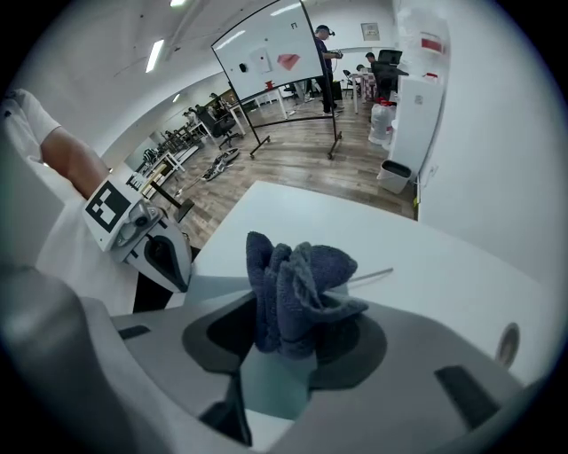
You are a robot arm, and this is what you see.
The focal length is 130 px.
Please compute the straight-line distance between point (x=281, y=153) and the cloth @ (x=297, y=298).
about 189.5 centimetres
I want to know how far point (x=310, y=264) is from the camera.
about 8.8 centimetres
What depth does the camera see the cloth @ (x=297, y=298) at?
about 7.5 centimetres
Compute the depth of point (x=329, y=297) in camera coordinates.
about 8.4 centimetres
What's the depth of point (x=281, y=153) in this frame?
about 168.5 centimetres
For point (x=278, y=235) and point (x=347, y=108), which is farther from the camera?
point (x=347, y=108)
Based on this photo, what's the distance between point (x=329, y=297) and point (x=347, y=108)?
about 324.6 centimetres
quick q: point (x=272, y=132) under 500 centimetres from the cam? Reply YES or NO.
YES
